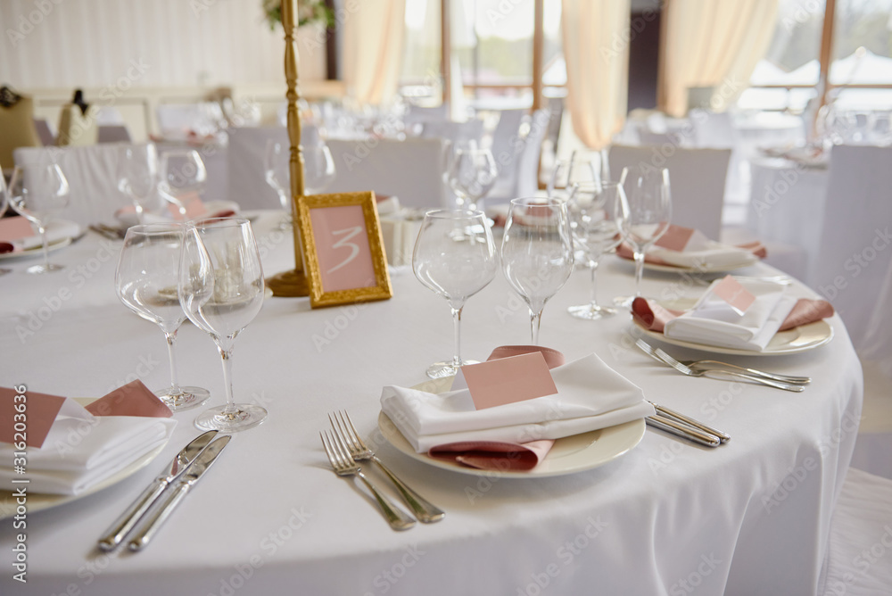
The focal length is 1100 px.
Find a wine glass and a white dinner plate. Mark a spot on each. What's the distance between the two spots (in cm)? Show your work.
Wine glass: at (223, 302), depth: about 114.3 cm
White dinner plate: at (555, 458), depth: about 106.0 cm
Gap across the image: about 37.0 cm
Depth gap = 114.3 - 106.0 = 8.3 cm
Distance = sqrt(gap across the image^2 + depth gap^2) = sqrt(37.0^2 + 8.3^2) = 37.9 cm
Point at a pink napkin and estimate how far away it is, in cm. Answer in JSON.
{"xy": [664, 316], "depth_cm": 145.4}
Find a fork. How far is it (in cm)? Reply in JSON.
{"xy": [719, 366], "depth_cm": 131.8}
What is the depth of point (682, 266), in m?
1.795
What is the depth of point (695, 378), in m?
1.301
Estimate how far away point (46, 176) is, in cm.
182.5
